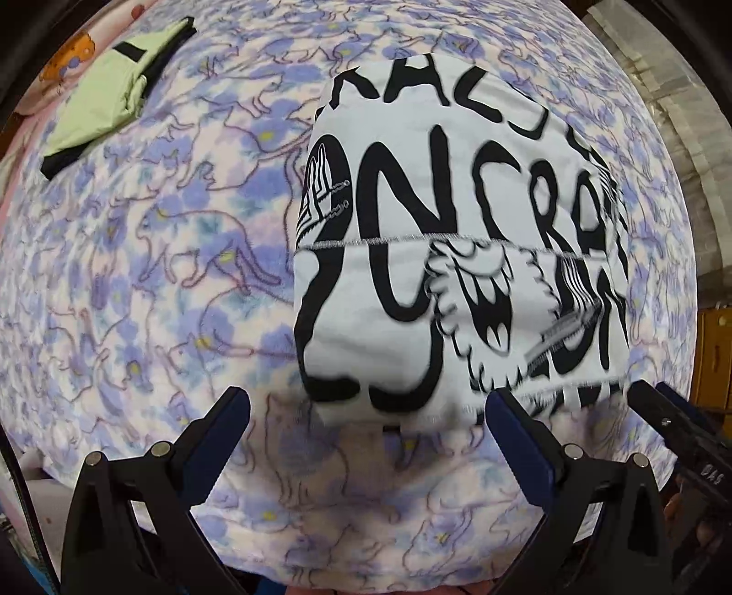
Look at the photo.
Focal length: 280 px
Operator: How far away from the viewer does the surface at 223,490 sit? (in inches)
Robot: 7.4 in
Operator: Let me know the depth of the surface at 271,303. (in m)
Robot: 0.205 m
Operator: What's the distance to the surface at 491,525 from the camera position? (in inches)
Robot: 7.7 in
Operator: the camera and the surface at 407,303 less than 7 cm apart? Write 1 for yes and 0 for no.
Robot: 0
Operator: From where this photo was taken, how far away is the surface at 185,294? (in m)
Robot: 0.202 m
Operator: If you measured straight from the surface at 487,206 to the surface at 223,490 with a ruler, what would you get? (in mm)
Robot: 311 mm
